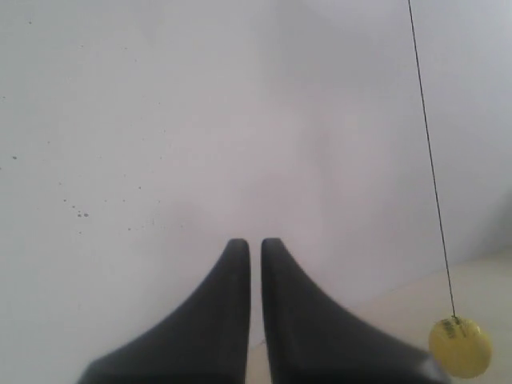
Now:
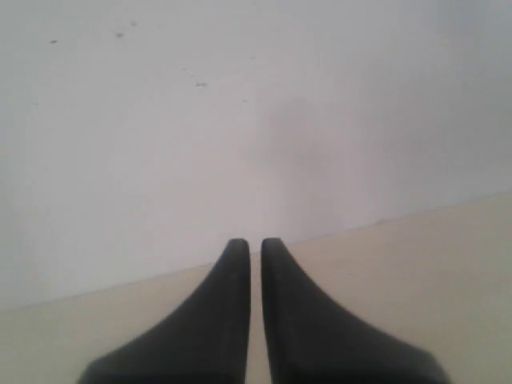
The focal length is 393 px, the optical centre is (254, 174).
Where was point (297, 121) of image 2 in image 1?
[182, 243]
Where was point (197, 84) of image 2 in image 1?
[77, 215]
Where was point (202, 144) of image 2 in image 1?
[81, 275]
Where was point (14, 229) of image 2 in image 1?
out of view
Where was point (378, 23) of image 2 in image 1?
[250, 155]
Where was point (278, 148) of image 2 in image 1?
[164, 272]
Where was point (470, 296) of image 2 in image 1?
out of view
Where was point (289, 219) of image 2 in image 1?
hidden
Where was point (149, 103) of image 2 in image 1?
[21, 238]
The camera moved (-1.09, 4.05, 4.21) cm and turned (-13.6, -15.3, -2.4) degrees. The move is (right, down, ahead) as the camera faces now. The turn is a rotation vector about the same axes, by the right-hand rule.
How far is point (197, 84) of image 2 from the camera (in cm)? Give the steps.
Same point in image 1: (77, 215)
Lens distortion: small
With the camera's turn undone = (77, 215) rotated by (13.6, 15.3, 2.4) degrees = (192, 116)
Disparity in y = 116 − 84 = 32 px
Pixels from centre = 116 − 174 = -58 px
Depth = (focal length × move down − pixels from centre × move ahead) ÷ disparity = (393 × 4.05 − (-58) × 4.21) ÷ 32 = (1591.65 − (-244.18)) ÷ 32 = 1835.83 ÷ 32 = 57.4 cm
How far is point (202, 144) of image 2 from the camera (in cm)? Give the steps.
Same point in image 1: (81, 275)
Lens distortion: small
With the camera's turn undone = (81, 275) rotated by (13.6, 15.3, 2.4) degrees = (197, 171)
Disparity in y = 171 − 144 = 27 px
Pixels from centre = 171 − 174 = -3 px
Depth = (focal length × move down − pixels from centre × move ahead) ÷ disparity = (393 × 4.05 − (-3) × 4.21) ÷ 27 = (1591.65 − (-12.63)) ÷ 27 = 1604.28 ÷ 27 = 59.4 cm
